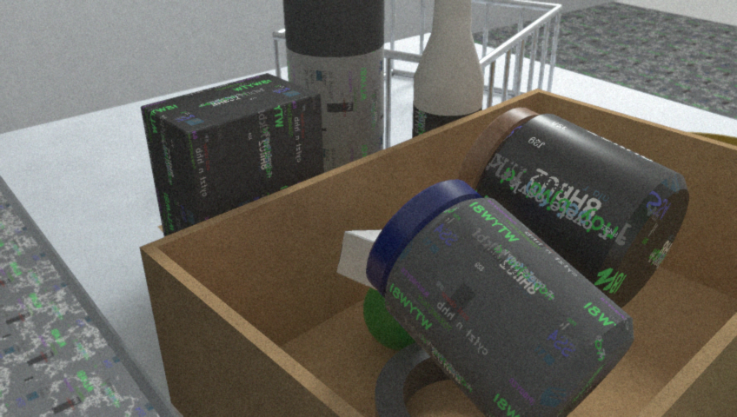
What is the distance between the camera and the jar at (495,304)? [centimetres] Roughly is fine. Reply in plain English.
It's about 28cm away.

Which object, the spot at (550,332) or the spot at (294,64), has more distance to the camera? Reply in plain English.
Looks like the spot at (294,64).

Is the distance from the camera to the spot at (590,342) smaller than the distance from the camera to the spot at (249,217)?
Yes.

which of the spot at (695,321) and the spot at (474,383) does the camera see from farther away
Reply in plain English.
The spot at (695,321), I'd say.

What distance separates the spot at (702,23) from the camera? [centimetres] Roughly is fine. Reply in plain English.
Roughly 469cm.

